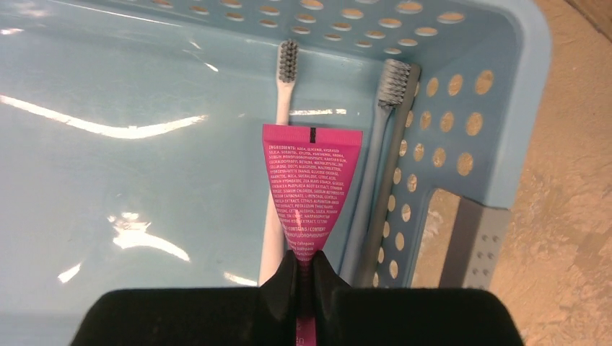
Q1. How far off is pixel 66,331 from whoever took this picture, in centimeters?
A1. 17.4cm from the camera.

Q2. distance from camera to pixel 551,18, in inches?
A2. The camera is 7.0in from pixel 551,18.

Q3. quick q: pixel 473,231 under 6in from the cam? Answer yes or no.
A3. Yes

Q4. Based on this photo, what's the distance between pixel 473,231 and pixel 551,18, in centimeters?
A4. Estimated: 15.3cm.

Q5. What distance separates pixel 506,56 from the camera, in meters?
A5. Looks like 0.106m.

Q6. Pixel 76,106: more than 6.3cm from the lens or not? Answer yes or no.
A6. Yes

